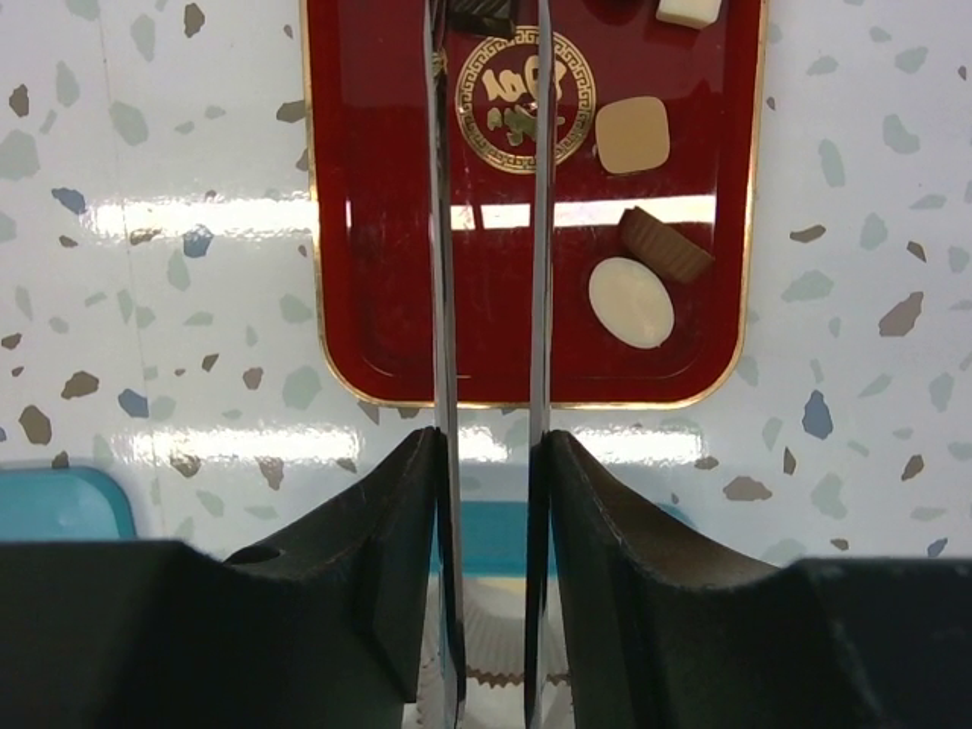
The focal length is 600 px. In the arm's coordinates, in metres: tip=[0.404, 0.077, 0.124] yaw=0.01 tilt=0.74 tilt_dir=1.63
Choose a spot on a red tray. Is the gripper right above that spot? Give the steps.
Red tray: at (618, 53)
Going straight down, the gripper lands at: (506, 384)
Gap right in the image ~ 0.043 m
Gap up in the image ~ 0.130 m
Image right, in the arm's axes = (cos(yaw), sin(yaw)) = (cos(0.01), sin(0.01)) = (1.000, 0.010)
Image up, in the arm's axes = (-sin(yaw), cos(yaw)) = (-0.010, 1.000)
Move = gap right * image right + gap up * image up = 0.043 * (1.000, 0.010) + 0.130 * (-0.010, 1.000) = (0.042, 0.130) m
New position = tip + move = (0.404, 0.077) + (0.042, 0.130) = (0.446, 0.207) m
Distance to move = sqrt(0.042**2 + 0.130**2) = 0.137 m
Lined up (within 0.02 m)? 0.137 >= 0.02, so no
